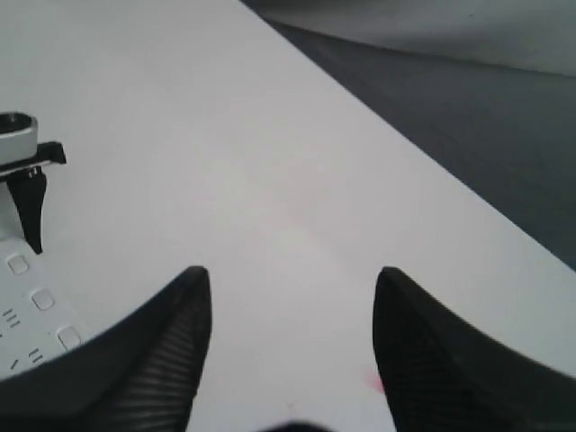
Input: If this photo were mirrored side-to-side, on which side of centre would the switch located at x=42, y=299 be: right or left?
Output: right
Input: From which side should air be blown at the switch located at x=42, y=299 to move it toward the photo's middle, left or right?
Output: left
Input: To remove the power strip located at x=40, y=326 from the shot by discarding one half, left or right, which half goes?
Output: left
